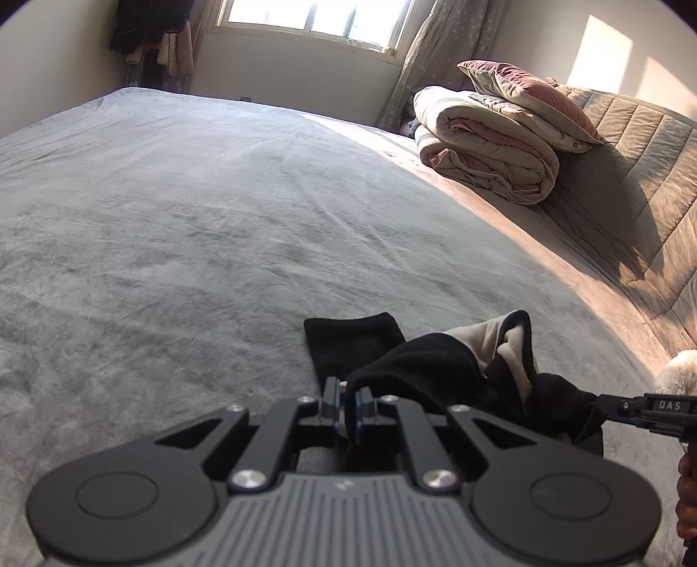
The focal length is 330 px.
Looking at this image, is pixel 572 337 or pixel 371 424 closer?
pixel 371 424

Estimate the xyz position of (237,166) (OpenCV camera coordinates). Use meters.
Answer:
(-0.199, -0.265, 0.549)

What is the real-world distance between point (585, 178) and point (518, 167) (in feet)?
0.911

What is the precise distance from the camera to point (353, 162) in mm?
756

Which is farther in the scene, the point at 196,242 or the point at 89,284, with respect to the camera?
the point at 196,242

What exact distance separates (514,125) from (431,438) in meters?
1.120

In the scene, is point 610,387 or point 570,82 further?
point 570,82

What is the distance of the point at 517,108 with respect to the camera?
0.832 m

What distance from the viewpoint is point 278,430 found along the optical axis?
8.1cm

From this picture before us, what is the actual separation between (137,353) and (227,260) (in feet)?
0.490

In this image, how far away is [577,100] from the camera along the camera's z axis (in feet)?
2.992

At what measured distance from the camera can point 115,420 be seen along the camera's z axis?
0.554 feet

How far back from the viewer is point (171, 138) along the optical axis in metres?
0.612

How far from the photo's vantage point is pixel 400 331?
12.59 inches

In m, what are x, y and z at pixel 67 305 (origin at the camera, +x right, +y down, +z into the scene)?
(-0.250, -0.002, 0.217)

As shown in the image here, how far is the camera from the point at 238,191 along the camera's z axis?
0.463 m

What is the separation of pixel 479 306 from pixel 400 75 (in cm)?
229.0
